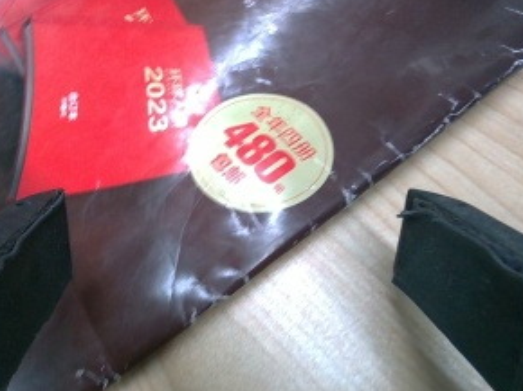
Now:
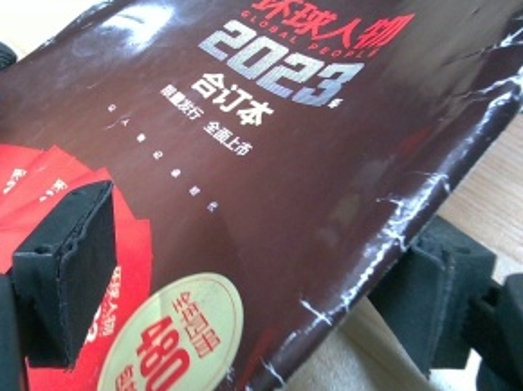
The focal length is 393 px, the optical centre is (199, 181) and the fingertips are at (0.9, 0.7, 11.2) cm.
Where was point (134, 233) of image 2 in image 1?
[188, 37]
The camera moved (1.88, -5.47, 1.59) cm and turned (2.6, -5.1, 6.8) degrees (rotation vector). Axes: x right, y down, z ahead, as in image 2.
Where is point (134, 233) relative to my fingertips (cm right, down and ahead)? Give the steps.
In image 1: (188, 37)
Lens distortion: small
With the camera's turn undone = (188, 37) rotated by (-2.6, 5.1, -6.8) degrees = (207, 57)
Disparity in y = 57 - 233 = -176 px
Pixels from centre = 57 - 181 = -124 px
Depth = (focal length * move down - pixels from centre * move ahead) / disparity = (393 * (-5.47) - (-124) * 1.59) / (-176) = (-2149.71 - (-197.16)) / (-176) = -1952.55 / (-176) = 11.1 cm
Right of the camera = (x - centre x) * depth / focal length = (134 - 199) * 11.1 / 393 = -1.8 cm
Down from the camera = (y - centre y) * depth / focal length = (233 - 181) * 11.1 / 393 = 1.5 cm
Offset = (right, down, depth) - fingertips = (-1.8, 1.5, 11.1) - (0.9, 0.7, 11.2) = (-2.7, 0.8, -0.1) cm
Between the fingers? maybe
